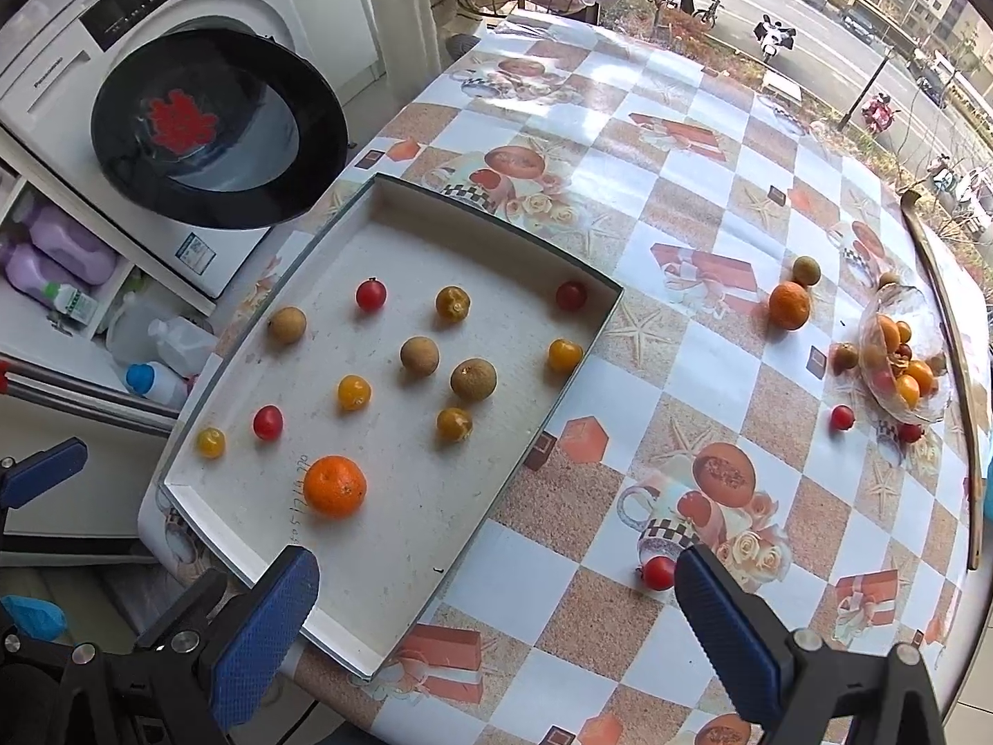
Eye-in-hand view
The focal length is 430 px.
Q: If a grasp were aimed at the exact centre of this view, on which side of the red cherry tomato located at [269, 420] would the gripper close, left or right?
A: right
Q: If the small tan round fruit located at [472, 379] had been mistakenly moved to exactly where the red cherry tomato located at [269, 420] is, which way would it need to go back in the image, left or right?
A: right
